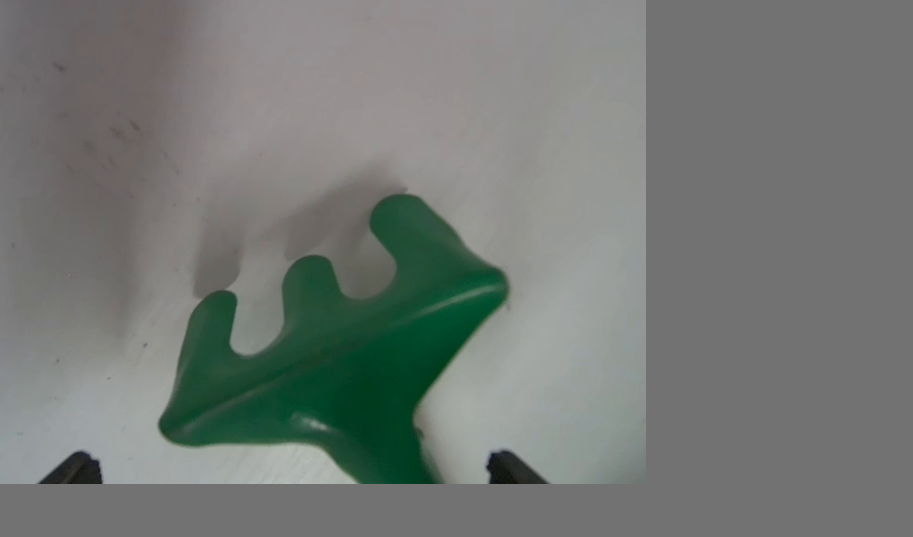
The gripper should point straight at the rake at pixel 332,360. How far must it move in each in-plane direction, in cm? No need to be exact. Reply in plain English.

That's 1 centimetre right and 3 centimetres up.

